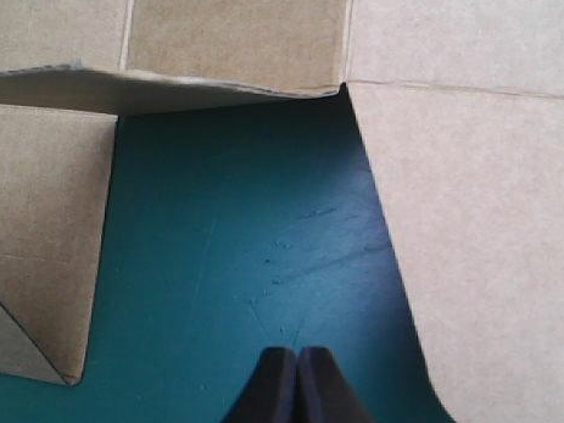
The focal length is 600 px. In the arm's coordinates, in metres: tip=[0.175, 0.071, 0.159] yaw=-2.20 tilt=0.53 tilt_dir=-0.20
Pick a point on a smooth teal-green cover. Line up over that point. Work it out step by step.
Smooth teal-green cover: pixel (245, 239)
Where the gripper would land: (356, 354)
Gap right in the image ≈ -0.044 m
Gap up in the image ≈ 0.042 m
Image right, in the arm's axes = (cos(yaw), sin(yaw)) = (cos(-2.20), sin(-2.20)) = (-0.589, -0.808)
Image up, in the arm's axes = (-sin(yaw), cos(yaw)) = (0.808, -0.589)
Move = gap right * image right + gap up * image up = -0.044 * (-0.589, -0.808) + 0.042 * (0.808, -0.589) = (0.060, 0.011) m
Target = tip + move = (0.175, 0.071) + (0.060, 0.011) = (0.235, 0.082) m
Distance to move = sqrt(0.060^2 + 0.011^2) = 0.061 m
Lined up already (within 0.02 m)? 0.061 >= 0.02, so no
